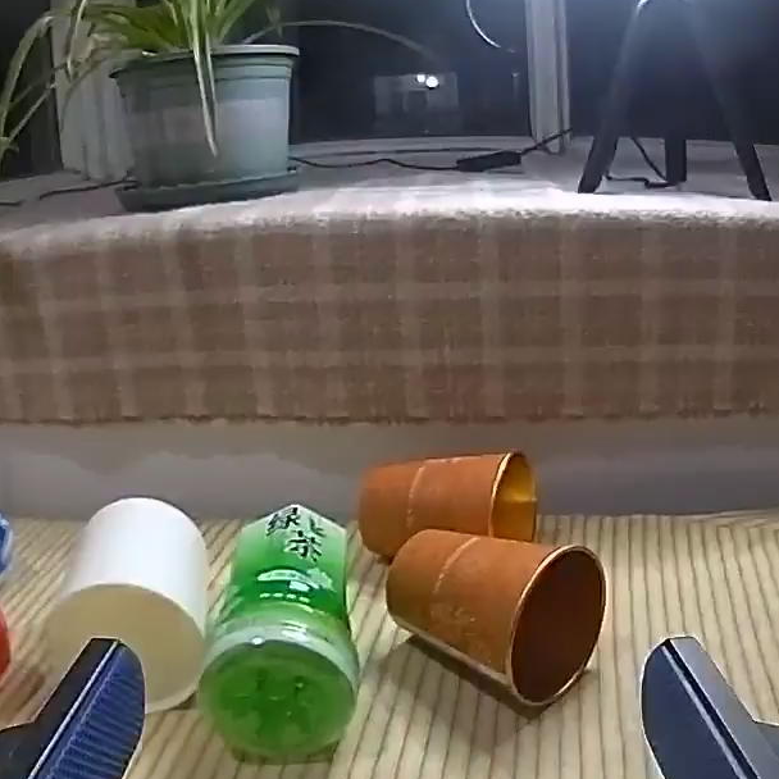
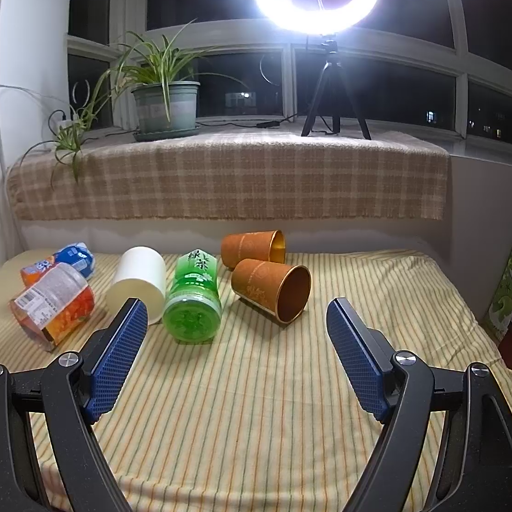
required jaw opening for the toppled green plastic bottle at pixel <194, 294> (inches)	2.2
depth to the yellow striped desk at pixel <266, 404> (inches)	8.8
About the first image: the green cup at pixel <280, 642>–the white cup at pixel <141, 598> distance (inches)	2.7
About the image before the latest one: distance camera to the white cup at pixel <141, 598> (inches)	12.4
